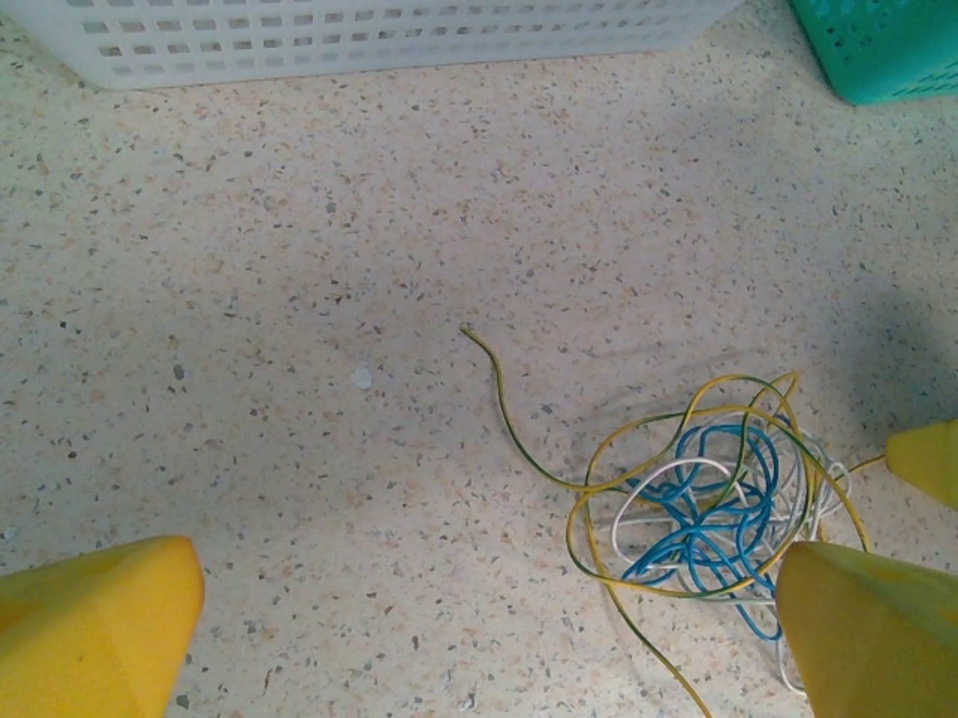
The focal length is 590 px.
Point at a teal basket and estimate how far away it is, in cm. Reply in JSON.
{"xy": [886, 51], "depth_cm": 28.3}
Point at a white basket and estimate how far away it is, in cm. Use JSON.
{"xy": [121, 44], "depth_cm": 18.9}
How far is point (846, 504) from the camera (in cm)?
23.4
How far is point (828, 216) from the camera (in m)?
0.295
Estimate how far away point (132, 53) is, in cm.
19.6
